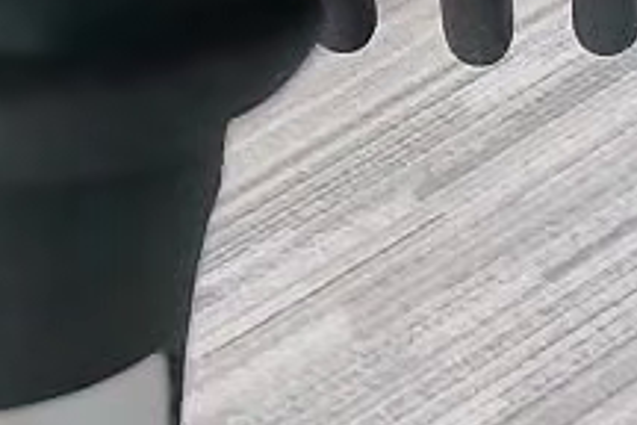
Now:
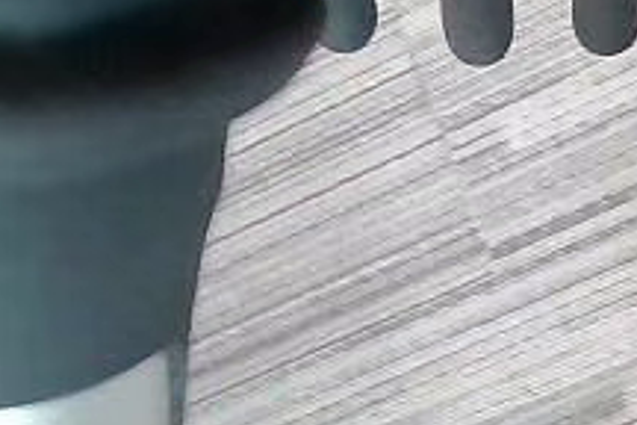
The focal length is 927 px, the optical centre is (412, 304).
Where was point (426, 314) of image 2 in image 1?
out of view
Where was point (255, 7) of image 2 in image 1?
on the gripper
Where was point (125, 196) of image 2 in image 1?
on the gripper
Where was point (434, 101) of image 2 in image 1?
out of view
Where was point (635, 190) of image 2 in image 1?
out of view
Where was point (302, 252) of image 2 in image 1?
out of view
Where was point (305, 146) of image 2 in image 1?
out of view
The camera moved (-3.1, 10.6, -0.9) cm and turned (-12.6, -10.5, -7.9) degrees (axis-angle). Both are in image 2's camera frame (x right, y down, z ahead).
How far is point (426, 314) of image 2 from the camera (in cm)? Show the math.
Same point in image 1: out of view, so can't triangulate
Depth by eye ≈ 59.3 cm
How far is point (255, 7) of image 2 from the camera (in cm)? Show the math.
Same point in image 1: it moves with the camera, so can't triangulate
Depth by eye ≈ 6.2 cm
